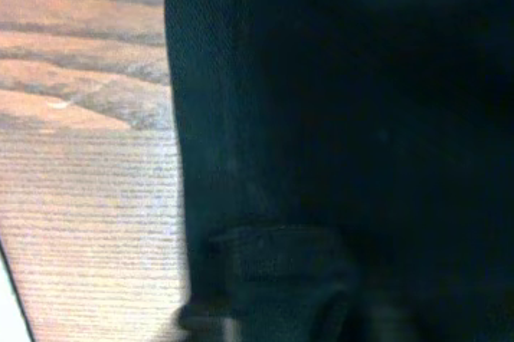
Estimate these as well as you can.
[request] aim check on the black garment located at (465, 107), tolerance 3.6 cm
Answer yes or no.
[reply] no
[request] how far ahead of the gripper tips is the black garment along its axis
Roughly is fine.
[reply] 7 cm
